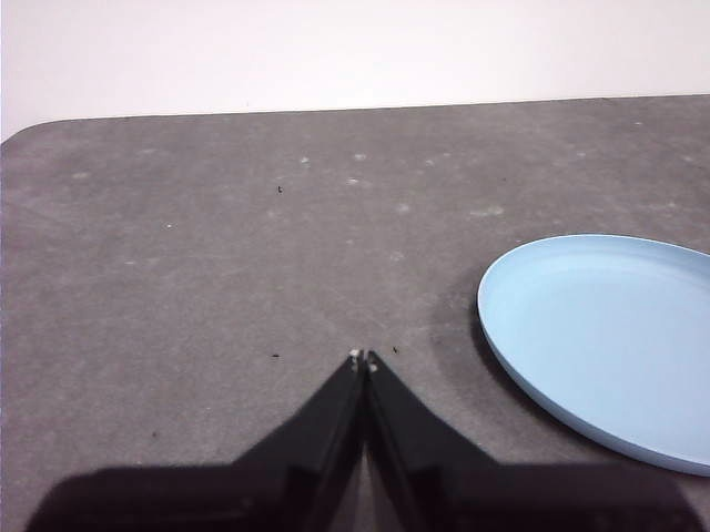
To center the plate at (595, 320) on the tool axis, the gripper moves 14.9cm right and 7.5cm down.
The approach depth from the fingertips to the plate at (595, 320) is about 17.8cm.
